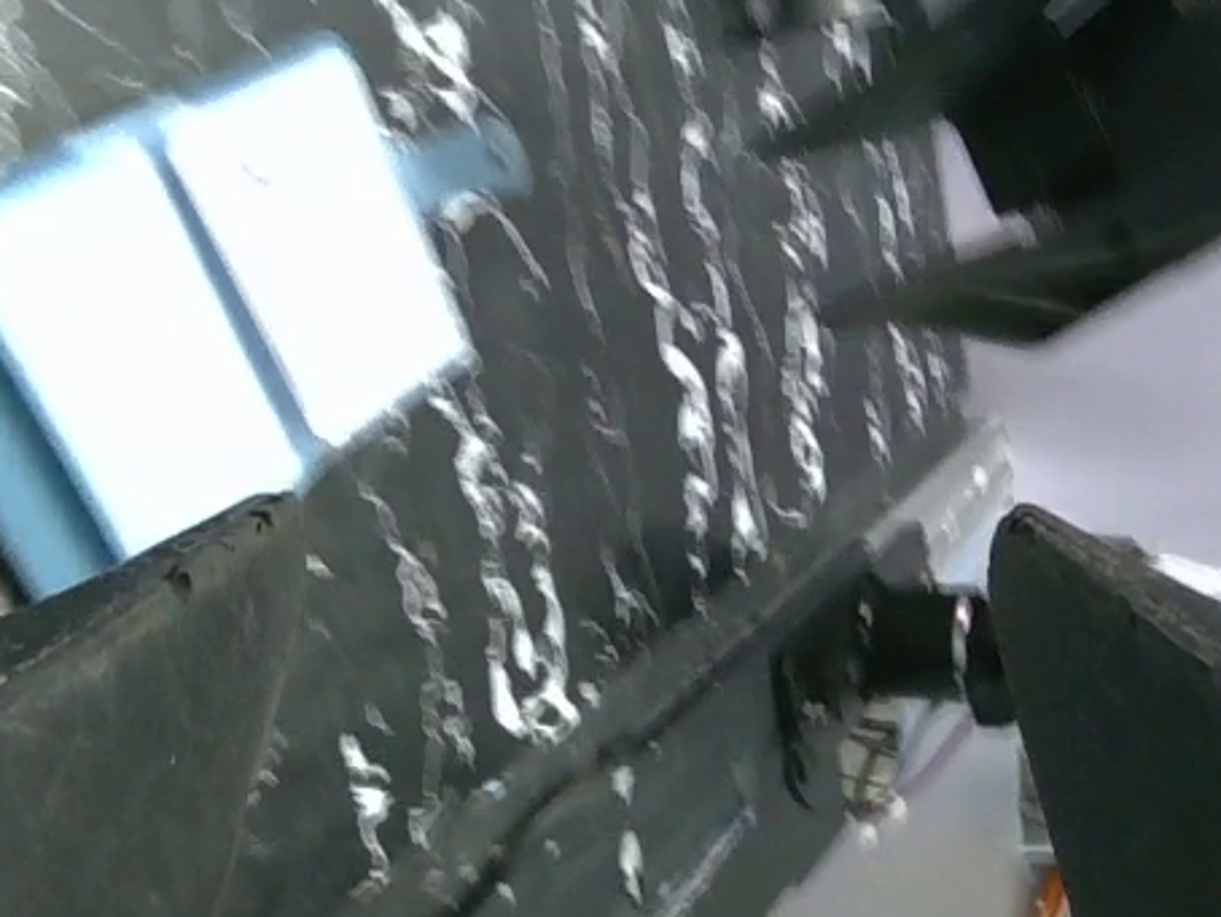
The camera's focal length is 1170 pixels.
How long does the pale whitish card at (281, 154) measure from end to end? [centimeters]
9.5

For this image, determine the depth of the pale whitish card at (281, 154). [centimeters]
29.9

